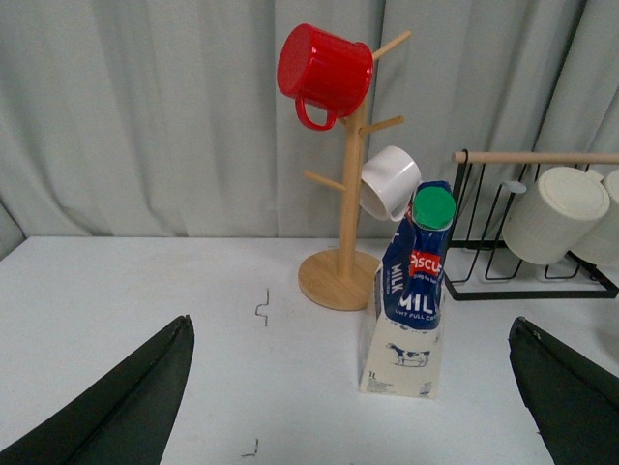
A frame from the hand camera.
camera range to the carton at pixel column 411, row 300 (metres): 0.291
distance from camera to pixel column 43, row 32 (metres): 0.423
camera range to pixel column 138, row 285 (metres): 0.516
